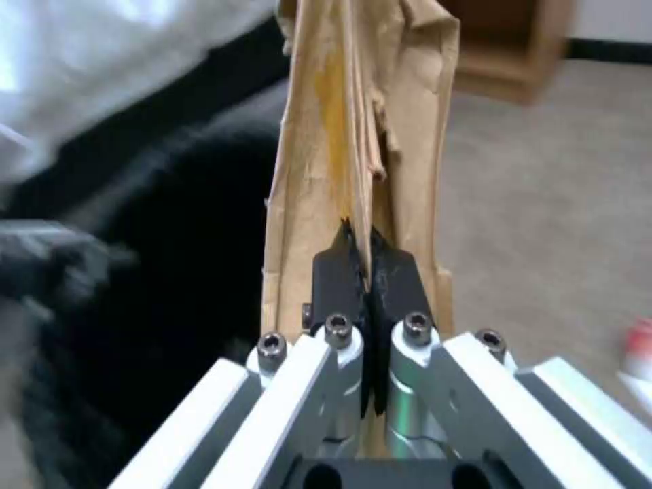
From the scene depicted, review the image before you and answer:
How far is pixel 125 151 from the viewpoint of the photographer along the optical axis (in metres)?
0.625

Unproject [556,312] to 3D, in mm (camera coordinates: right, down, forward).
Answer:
(379, 82, 547)

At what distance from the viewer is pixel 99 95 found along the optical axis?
1.793 feet

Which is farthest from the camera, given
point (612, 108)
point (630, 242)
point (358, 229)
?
point (612, 108)

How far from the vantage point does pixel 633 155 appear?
749mm

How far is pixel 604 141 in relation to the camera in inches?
31.38

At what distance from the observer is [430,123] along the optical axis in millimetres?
145

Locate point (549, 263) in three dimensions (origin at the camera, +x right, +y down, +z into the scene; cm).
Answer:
(40.7, 2.4, 60.8)

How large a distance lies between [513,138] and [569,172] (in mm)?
159

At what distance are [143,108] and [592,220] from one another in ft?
2.893

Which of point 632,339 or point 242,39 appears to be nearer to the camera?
point 632,339

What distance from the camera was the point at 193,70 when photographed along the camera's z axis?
2.156 ft

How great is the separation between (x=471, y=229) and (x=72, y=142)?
0.743 meters

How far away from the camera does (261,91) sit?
79.8 centimetres

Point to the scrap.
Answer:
[360, 136]

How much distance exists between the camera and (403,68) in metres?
0.146

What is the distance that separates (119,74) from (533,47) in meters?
0.997

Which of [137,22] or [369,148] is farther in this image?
[137,22]
